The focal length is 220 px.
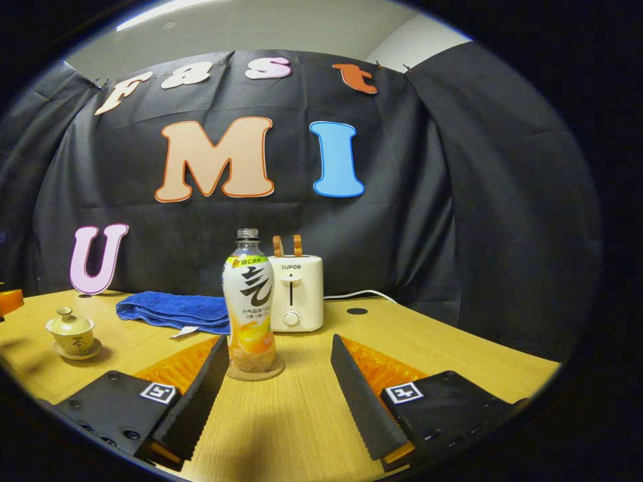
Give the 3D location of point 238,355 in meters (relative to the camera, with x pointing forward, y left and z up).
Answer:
(0.212, 0.095, -0.159)

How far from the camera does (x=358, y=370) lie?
0.308 feet

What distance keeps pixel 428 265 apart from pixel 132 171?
1064 millimetres

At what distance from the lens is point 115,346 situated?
0.184 m

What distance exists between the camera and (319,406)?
165 millimetres

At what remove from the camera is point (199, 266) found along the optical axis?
1.870ft

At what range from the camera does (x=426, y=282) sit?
26.69 inches

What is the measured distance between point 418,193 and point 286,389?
716mm

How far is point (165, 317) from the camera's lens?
0.321 metres

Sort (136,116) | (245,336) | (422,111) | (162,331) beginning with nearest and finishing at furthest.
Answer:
(245,336)
(162,331)
(136,116)
(422,111)

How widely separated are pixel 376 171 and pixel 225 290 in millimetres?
619

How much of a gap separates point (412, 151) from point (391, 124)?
14.6 centimetres

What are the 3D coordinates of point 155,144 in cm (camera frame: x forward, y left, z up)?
(49.4, 53.8, 38.6)

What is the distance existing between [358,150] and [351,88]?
36.4 centimetres

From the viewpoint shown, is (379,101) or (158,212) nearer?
(158,212)

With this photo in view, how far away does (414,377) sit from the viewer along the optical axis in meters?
0.084

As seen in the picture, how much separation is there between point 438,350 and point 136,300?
632 mm

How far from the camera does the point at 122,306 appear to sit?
1.015 feet

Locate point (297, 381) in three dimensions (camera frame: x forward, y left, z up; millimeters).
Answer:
(216, 21, -199)

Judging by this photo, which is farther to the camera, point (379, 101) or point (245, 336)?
point (379, 101)

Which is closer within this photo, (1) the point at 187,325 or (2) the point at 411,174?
(1) the point at 187,325

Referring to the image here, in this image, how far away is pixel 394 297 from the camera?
0.678 meters

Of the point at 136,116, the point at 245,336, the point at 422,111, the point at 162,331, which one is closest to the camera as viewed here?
the point at 245,336
